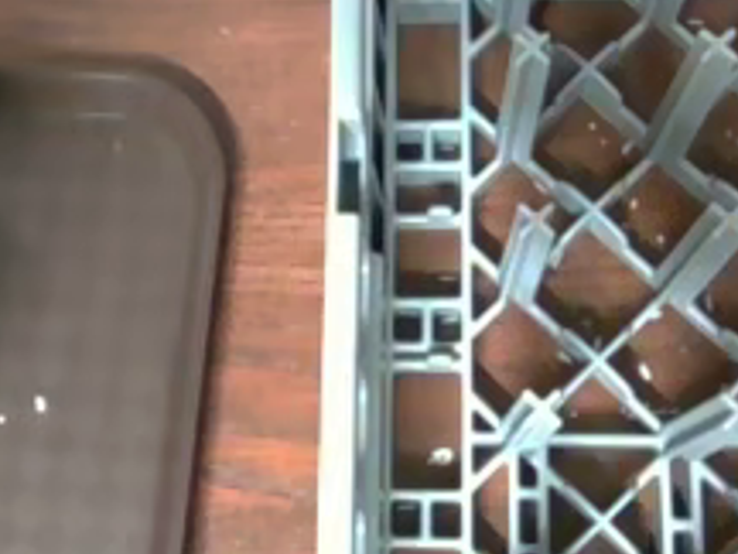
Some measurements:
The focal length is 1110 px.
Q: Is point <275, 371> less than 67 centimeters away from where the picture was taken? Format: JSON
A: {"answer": true}
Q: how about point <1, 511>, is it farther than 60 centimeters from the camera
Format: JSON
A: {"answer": false}
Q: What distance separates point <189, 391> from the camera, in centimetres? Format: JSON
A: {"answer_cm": 40.0}
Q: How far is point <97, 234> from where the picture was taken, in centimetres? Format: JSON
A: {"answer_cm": 42.1}
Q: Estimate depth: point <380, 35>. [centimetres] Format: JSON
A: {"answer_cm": 41.0}
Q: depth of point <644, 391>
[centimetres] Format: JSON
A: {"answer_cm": 38.8}
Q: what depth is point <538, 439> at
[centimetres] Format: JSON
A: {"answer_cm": 33.1}
